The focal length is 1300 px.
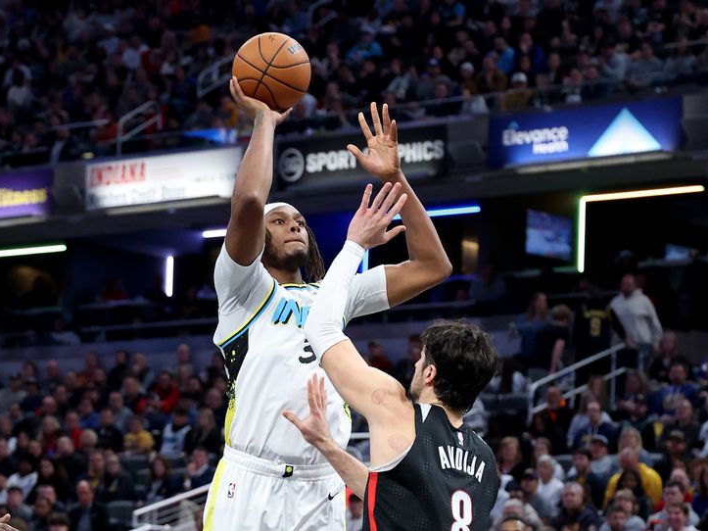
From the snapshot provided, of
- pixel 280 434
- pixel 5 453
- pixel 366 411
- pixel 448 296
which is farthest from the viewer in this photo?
pixel 448 296

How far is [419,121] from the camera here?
17713 mm

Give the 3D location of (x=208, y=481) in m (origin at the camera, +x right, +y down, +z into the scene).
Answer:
(-1.57, 2.32, 14.01)

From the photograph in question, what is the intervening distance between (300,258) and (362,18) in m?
17.3

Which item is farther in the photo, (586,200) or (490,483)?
(586,200)

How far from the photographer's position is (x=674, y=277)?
18.7 metres

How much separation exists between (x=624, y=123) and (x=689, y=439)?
5.32 m

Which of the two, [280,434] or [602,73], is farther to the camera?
[602,73]

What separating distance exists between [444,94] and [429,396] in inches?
552

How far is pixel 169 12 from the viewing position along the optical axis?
82.6ft

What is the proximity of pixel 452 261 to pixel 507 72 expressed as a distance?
16.3 ft

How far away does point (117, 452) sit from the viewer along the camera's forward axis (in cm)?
1652

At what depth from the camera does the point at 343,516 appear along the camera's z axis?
5355 millimetres

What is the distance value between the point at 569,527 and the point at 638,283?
5.50 metres

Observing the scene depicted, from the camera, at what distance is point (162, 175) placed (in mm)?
20018

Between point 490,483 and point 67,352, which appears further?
point 67,352

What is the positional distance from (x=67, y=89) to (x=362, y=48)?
623cm

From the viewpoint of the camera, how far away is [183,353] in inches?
762

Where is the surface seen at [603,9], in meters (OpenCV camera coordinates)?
(3.50, -3.59, 18.32)

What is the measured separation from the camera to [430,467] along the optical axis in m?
4.29

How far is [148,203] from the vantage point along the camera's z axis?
2033 cm

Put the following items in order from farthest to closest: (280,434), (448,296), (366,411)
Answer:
(448,296) > (280,434) > (366,411)

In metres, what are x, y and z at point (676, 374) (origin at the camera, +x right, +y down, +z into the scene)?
(3.35, 1.13, 13.57)
